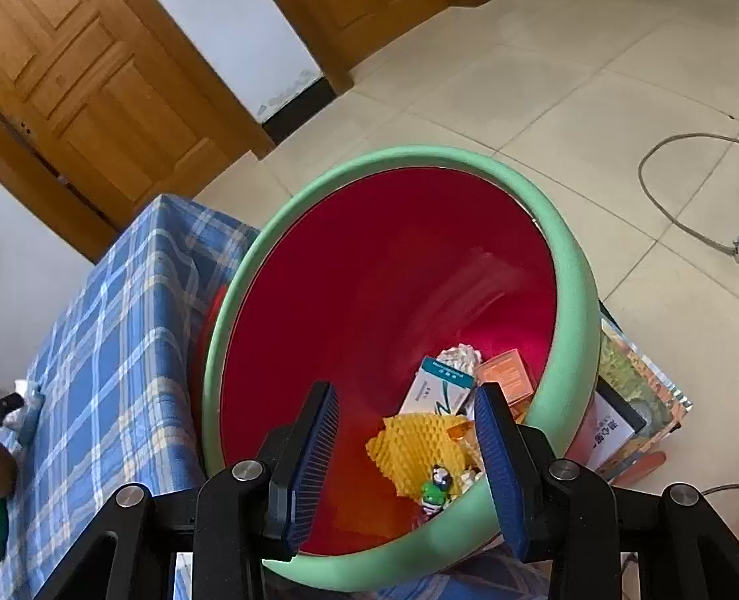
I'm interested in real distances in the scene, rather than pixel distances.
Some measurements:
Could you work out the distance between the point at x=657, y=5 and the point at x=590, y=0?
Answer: about 316 mm
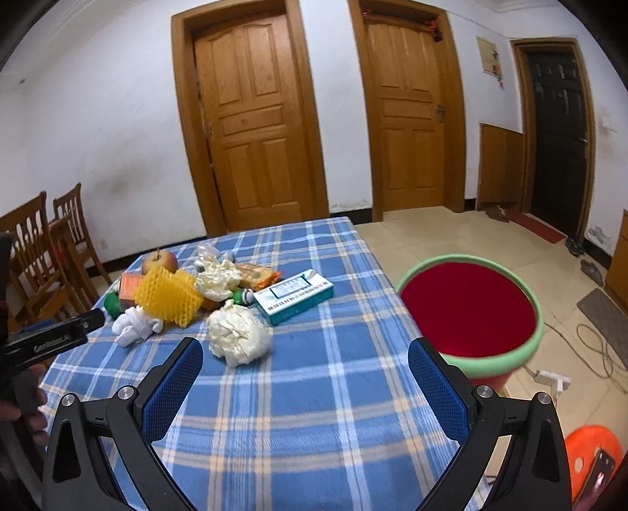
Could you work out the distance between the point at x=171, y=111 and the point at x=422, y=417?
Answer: about 2016 mm
